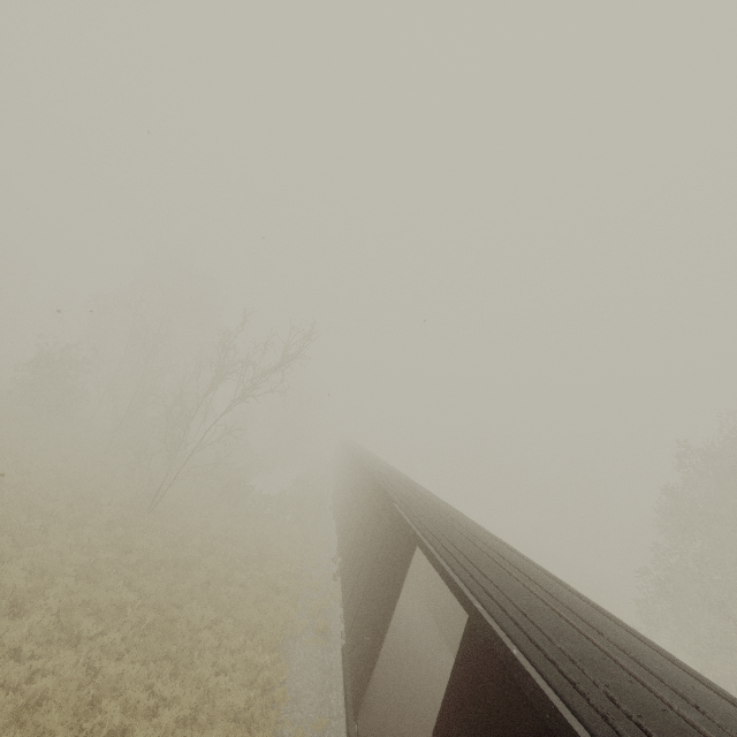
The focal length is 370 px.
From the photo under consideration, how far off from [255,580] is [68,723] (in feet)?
26.2

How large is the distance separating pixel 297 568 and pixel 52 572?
9.25 m

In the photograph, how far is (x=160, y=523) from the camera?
15.0 m

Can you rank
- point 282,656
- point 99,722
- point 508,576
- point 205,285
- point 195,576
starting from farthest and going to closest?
point 205,285 → point 195,576 → point 282,656 → point 99,722 → point 508,576

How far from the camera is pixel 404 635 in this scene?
10.7 m

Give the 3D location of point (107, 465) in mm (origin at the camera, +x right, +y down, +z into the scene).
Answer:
(-13249, 4943, 18719)

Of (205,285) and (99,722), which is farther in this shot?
(205,285)

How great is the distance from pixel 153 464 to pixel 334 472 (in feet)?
58.8

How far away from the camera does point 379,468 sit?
18406 millimetres

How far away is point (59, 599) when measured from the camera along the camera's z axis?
30.1 feet

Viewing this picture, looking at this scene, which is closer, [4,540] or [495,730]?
[495,730]

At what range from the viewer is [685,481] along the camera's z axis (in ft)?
69.6

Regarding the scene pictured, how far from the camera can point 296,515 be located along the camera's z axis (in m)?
22.8

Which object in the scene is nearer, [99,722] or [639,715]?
[639,715]

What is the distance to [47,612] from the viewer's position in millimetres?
8711

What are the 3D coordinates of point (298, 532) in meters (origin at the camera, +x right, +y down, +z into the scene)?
(-3.84, 9.04, 20.30)

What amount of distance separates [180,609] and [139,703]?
10.9 ft

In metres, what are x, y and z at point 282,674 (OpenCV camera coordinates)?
(-2.17, 7.75, 9.34)

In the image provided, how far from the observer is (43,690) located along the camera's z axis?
6.91m

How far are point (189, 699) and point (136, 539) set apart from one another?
23.2 ft

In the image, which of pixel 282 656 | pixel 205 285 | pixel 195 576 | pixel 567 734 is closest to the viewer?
pixel 567 734
